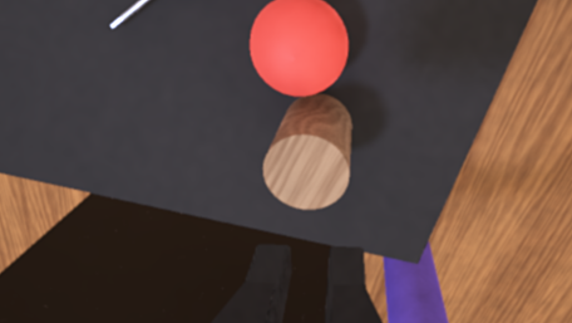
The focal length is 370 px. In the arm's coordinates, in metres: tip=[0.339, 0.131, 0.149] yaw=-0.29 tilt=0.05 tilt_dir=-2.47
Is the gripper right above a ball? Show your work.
Ball: at (299, 44)
Where the gripper would land: (338, 91)
Error right in the picture ≈ -0.017 m
Error up in the picture ≈ 0.043 m
Picture right, in the arm's axes = (cos(yaw), sin(yaw)) = (cos(-0.29), sin(-0.29)) = (0.958, -0.286)
Picture up, in the arm's axes = (-sin(yaw), cos(yaw)) = (0.286, 0.958)
Move = error right · picture right + error up · picture up = -0.017 · (0.958, -0.286) + 0.043 · (0.286, 0.958) = (-0.004, 0.046) m
Goal = tip + move = (0.339, 0.131) + (-0.004, 0.046) = (0.335, 0.177) m
Length of the move = √((-0.004)² + 0.046²) = 0.046 m
Lined up (within 0.02 m)? 0.046 ≥ 0.02, so no
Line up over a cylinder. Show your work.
Cylinder: at (310, 153)
Where the gripper would land: (338, 91)
Error right in the picture ≈ -0.012 m
Error up in the picture ≈ -0.013 m
Picture right, in the arm's axes = (cos(yaw), sin(yaw)) = (cos(-0.29), sin(-0.29)) = (0.958, -0.286)
Picture up, in the arm's axes = (-sin(yaw), cos(yaw)) = (0.286, 0.958)
Move = error right · picture right + error up · picture up = -0.012 · (0.958, -0.286) + (-0.013) · (0.286, 0.958) = (-0.015, -0.009) m
Goal = tip + move = (0.339, 0.131) + (-0.015, -0.009) = (0.324, 0.122) m
Length of the move = √((-0.015)² + (-0.009)²) = 0.017 m
Already lined up (within 0.02 m)? 0.017 < 0.02, so yes
